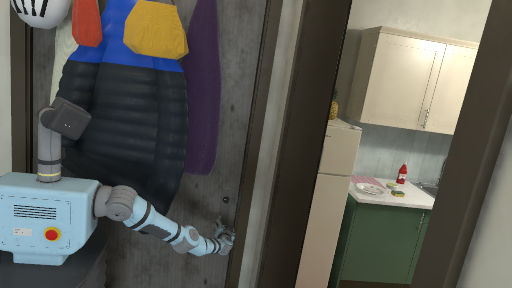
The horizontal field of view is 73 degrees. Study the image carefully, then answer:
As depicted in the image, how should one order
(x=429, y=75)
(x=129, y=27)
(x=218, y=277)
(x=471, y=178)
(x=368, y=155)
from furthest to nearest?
1. (x=368, y=155)
2. (x=429, y=75)
3. (x=218, y=277)
4. (x=129, y=27)
5. (x=471, y=178)

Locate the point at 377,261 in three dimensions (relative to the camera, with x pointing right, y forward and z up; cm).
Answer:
(103.0, 293.4, -99.6)

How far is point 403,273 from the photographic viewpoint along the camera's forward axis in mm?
2995

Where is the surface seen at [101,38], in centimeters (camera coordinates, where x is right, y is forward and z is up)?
(-57.3, 128.3, 39.1)

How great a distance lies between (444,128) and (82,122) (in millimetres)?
2894

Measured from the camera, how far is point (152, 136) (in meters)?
1.465

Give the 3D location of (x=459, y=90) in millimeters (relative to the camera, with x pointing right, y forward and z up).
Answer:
(1714, 2914, 451)

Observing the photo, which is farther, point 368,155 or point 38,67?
point 368,155

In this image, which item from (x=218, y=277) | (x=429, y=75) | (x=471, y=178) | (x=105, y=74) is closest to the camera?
(x=471, y=178)

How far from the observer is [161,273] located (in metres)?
1.793

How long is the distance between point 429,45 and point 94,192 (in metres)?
2.721

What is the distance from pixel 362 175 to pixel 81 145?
103.23 inches

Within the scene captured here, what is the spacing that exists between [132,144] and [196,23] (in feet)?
1.899

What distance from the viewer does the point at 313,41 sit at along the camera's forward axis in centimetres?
130.3

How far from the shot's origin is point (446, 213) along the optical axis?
428 mm

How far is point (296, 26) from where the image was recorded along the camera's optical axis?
1.463 metres

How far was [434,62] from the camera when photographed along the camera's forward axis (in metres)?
2.821

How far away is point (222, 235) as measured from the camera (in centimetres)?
152.4

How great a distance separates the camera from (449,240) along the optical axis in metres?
0.418

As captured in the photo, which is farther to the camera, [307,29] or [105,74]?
[105,74]

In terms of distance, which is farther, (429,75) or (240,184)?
(429,75)

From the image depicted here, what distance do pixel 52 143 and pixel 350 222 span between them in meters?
2.352

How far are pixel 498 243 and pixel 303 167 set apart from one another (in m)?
1.054
